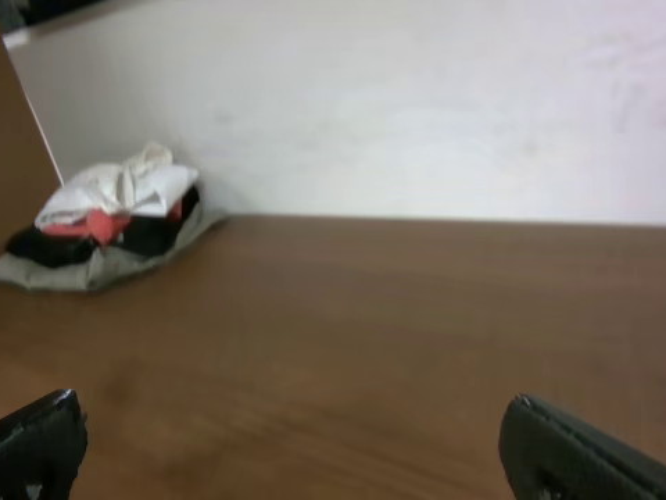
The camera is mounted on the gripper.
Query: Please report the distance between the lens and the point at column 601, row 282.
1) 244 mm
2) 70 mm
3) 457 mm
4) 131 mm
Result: 3) 457 mm
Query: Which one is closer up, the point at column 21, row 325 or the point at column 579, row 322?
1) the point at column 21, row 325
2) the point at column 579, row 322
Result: 2) the point at column 579, row 322
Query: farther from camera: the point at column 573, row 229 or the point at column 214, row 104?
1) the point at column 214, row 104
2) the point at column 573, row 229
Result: 1) the point at column 214, row 104
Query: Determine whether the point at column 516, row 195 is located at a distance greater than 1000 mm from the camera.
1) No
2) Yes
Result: 1) No
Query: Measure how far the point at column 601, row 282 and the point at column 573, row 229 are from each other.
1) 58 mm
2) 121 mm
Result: 2) 121 mm
